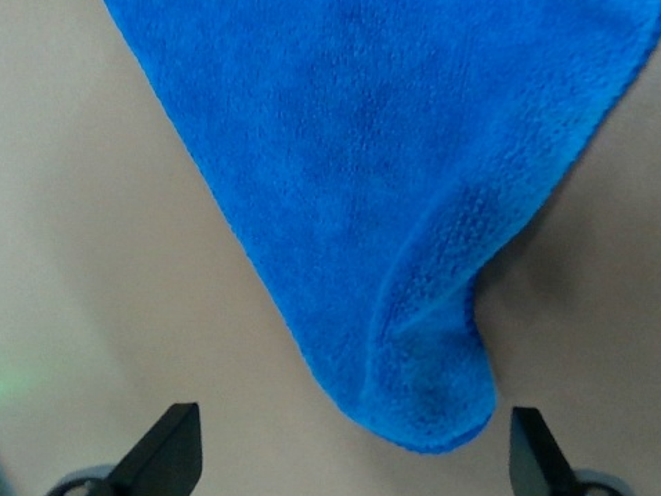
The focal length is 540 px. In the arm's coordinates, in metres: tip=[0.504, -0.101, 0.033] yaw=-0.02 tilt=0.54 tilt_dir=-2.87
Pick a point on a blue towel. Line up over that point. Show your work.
Blue towel: at (382, 69)
Where the gripper would land: (368, 411)
Gap right in the picture: about -0.011 m (measured in the arm's xy plane; from this camera angle, the point appears right of the landing spot)
Gap up in the picture: about 0.104 m
Picture right, in the arm's axes = (cos(yaw), sin(yaw)) = (cos(-0.02), sin(-0.02)) = (1.000, -0.020)
Picture up, in the arm's axes = (-sin(yaw), cos(yaw)) = (0.020, 1.000)
Move = gap right * picture right + gap up * picture up = -0.011 * (1.000, -0.020) + 0.104 * (0.020, 1.000) = (-0.009, 0.104) m
Target = tip + move = (0.504, -0.101) + (-0.009, 0.104) = (0.495, 0.003) m
Distance to move = sqrt((-0.009)^2 + 0.104^2) = 0.104 m
Lined up to begin with (within 0.02 m)? 0.104 >= 0.02, so no
